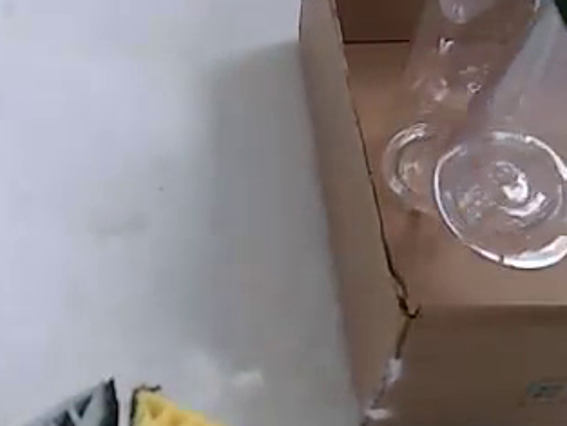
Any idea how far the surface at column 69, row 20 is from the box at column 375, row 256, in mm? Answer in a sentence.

Taking depth into account, the surface at column 69, row 20 and the box at column 375, row 256 are 165 mm apart.

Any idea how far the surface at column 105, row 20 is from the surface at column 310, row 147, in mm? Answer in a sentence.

Taking depth into account, the surface at column 105, row 20 and the surface at column 310, row 147 are 93 mm apart.

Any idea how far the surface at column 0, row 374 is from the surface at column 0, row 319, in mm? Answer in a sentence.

Taking depth into account, the surface at column 0, row 374 and the surface at column 0, row 319 are 17 mm apart.

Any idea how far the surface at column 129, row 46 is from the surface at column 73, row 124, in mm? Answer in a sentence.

Taking depth into account, the surface at column 129, row 46 and the surface at column 73, row 124 are 43 mm apart.

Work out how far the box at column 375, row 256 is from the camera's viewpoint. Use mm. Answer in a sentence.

The estimated depth of the box at column 375, row 256 from the camera is 188 mm.

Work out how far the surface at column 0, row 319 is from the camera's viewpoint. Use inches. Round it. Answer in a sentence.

The surface at column 0, row 319 is at a depth of 8 in.

